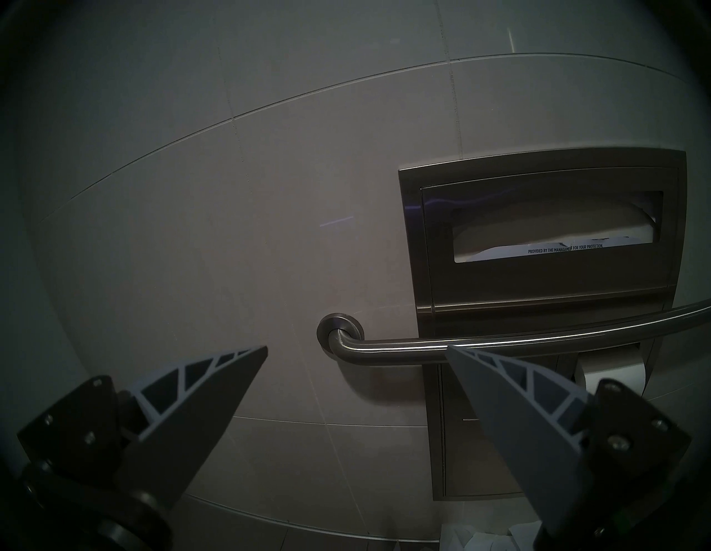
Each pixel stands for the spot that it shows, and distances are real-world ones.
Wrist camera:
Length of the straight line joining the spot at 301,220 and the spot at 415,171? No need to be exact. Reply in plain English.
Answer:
The direct distance between the spot at 301,220 and the spot at 415,171 works out to 0.18 metres.
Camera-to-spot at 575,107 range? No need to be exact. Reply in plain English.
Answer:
In this image, the depth of the spot at 575,107 is roughly 0.27 metres.
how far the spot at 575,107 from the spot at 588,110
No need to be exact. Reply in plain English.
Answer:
Measured point to point, the spot at 575,107 and the spot at 588,110 are 0.02 metres apart.
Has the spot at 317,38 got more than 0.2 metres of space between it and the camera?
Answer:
Yes.
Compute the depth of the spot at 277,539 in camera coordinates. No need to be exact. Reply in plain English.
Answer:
The depth of the spot at 277,539 is 0.79 metres.
